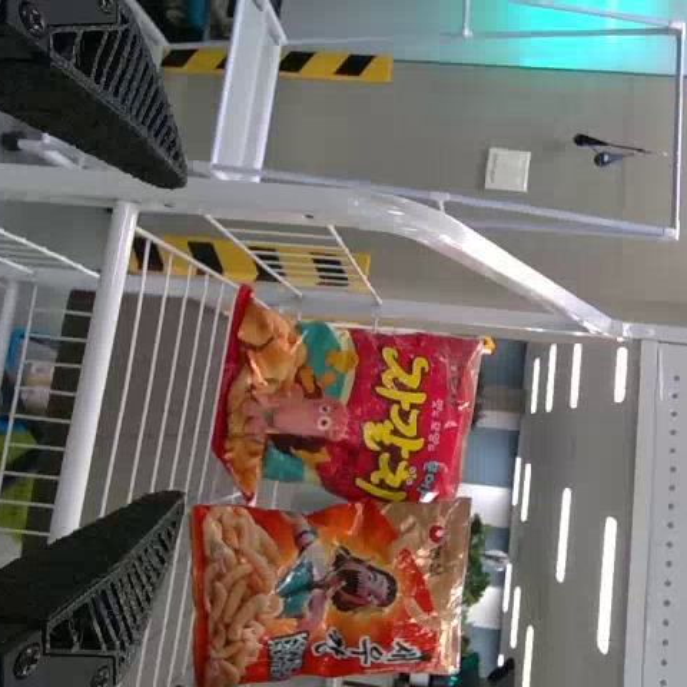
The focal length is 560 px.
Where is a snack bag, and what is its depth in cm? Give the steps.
Position in the image: (341, 590)
Endpoints: (194, 596), (462, 587)
Size in the image = √((462 − 194)² + (596 − 587)²) = 268 px
Physical size ≈ 20.5 cm
Distance = focal length × physical size ÷ size in the image = 560 × 20.5 ÷ 268 = 42.8 cm
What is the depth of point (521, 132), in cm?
161.9
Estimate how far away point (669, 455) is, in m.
0.493
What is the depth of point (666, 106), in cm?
159.0
